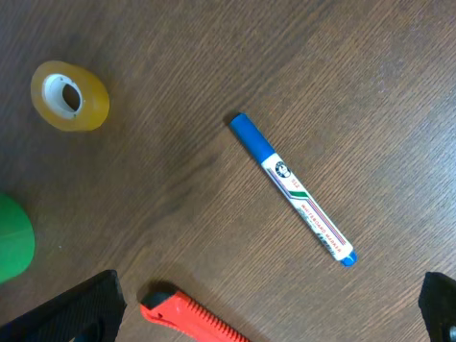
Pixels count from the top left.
For the yellow tape roll near (x=79, y=116) to end up at the green roll near (x=2, y=239), does it shift right or left?
left
Which direction on screen, down or up, brings the yellow tape roll near (x=79, y=116) to the green roll near (x=2, y=239)?
down
Would a 10 inches forward shift leave the gripper's fingertips beyond the green roll near (x=2, y=239)?
Yep.
